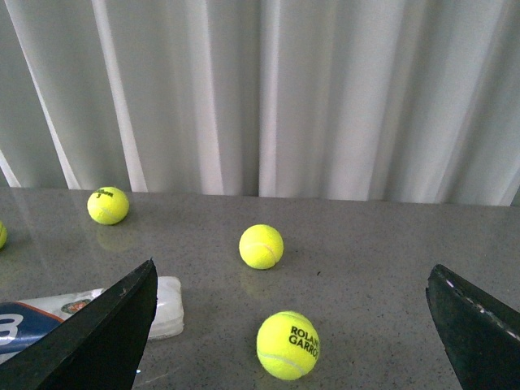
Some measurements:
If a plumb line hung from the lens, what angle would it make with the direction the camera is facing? Approximately 62 deg
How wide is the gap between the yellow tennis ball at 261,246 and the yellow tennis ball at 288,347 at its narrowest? Approximately 12.7cm
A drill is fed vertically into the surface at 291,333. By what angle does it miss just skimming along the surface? Approximately 68 deg
